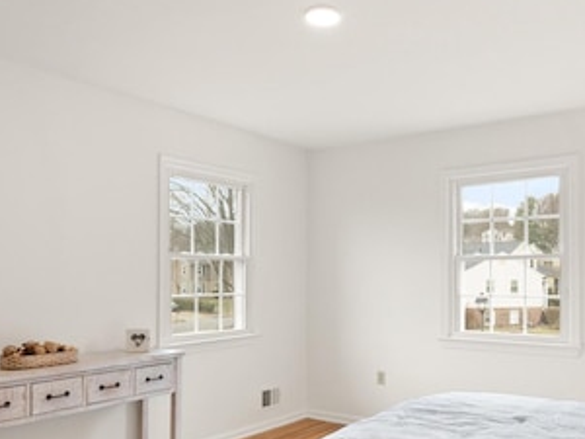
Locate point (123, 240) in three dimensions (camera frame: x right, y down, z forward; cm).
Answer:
(-109, 15, 401)

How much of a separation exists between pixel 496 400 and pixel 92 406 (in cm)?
211

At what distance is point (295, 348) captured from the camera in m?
5.34

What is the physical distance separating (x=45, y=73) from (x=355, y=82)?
1.82m

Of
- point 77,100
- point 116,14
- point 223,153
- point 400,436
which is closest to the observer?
point 400,436

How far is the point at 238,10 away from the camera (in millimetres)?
2826

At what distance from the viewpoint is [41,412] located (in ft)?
9.93

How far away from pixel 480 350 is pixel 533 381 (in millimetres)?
447

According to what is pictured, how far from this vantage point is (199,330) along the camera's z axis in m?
4.52

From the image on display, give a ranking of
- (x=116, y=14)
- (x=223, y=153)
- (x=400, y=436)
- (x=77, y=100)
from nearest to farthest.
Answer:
1. (x=400, y=436)
2. (x=116, y=14)
3. (x=77, y=100)
4. (x=223, y=153)

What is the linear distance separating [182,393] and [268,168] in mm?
1990

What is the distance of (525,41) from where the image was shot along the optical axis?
308 centimetres

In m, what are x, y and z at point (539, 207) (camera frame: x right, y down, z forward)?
(1.83, -0.08, 4.41)

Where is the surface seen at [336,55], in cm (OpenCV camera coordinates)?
(24, -87, 333)

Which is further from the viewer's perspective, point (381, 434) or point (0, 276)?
point (0, 276)

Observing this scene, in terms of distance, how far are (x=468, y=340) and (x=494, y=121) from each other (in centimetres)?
168

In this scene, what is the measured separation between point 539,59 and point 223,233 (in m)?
2.59

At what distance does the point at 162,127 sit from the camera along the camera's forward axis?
431cm

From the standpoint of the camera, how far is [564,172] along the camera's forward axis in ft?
14.0

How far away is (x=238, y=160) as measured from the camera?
16.0 feet

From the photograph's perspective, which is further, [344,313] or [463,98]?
[344,313]

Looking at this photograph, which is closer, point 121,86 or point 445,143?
point 121,86

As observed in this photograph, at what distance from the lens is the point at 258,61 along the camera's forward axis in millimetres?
3440
